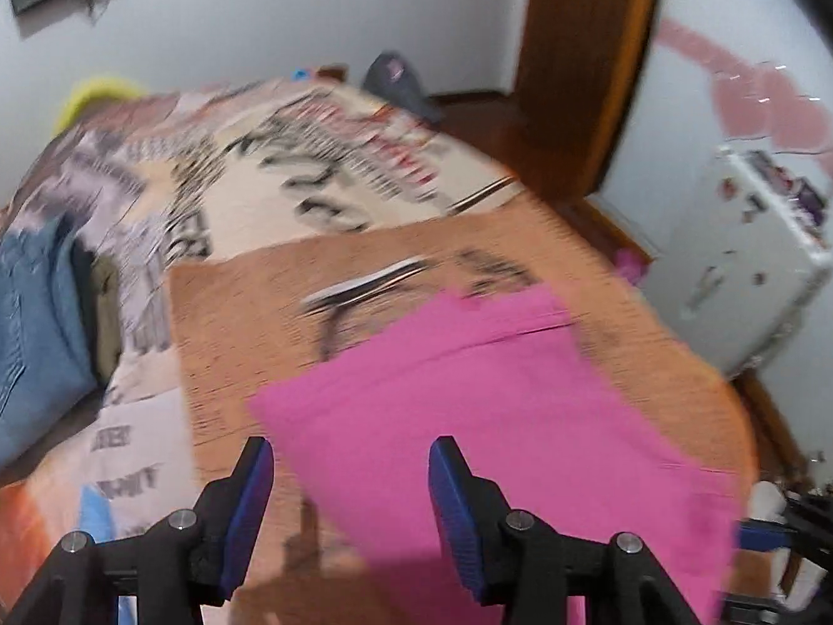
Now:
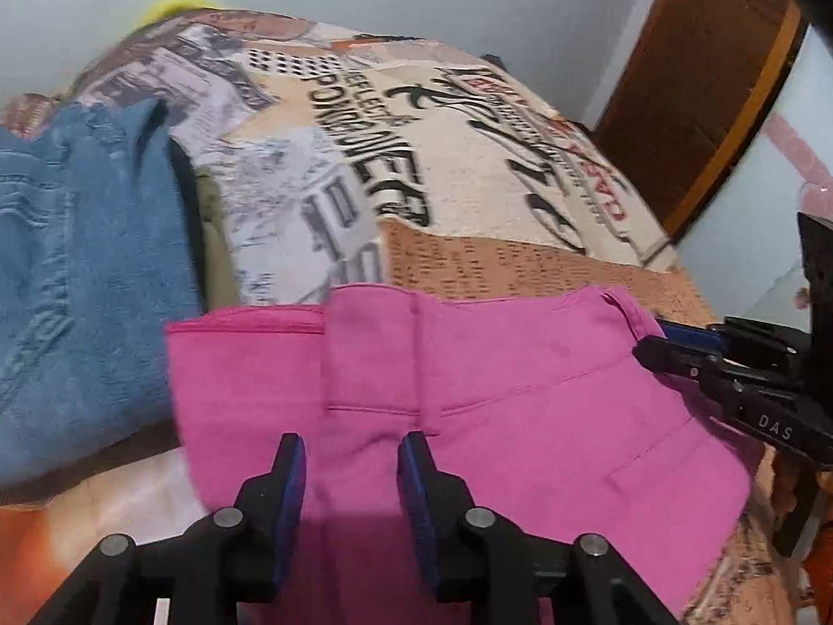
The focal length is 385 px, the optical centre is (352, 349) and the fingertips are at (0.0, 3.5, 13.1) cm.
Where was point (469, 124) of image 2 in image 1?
[263, 162]
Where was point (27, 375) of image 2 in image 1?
[7, 399]
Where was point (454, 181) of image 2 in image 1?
[232, 217]
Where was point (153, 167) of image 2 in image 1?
[61, 267]
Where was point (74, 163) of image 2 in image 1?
[16, 276]
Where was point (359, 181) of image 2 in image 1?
[166, 243]
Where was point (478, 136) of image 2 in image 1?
[264, 171]
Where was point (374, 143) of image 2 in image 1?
[185, 208]
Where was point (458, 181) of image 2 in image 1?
[236, 216]
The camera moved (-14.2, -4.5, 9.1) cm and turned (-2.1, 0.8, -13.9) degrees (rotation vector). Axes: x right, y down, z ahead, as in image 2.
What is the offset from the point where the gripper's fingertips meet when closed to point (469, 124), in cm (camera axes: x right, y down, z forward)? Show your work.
Match in image 1: (263, 162)
Lens distortion: too large to triangulate
Estimated depth ≈ 25.9 cm
Right of the camera ≈ 9.4 cm
Down from the camera ≈ -17.9 cm
Offset = (right, down, depth) − fingertips = (9.4, -17.9, 25.9) − (0.0, 3.5, 13.1) = (9.4, -21.4, 12.8) cm
Between the fingers? no
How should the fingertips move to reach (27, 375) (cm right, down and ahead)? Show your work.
Match in image 1: (7, 399)
Lens distortion: too large to triangulate
Estimated depth ≈ 11.2 cm
Right of the camera ≈ -13.0 cm
Down from the camera ≈ 1.1 cm
Offset = (right, down, depth) − fingertips = (-13.0, 1.1, 11.2) − (0.0, 3.5, 13.1) = (-13.0, -2.4, -1.9) cm
Between the fingers? no
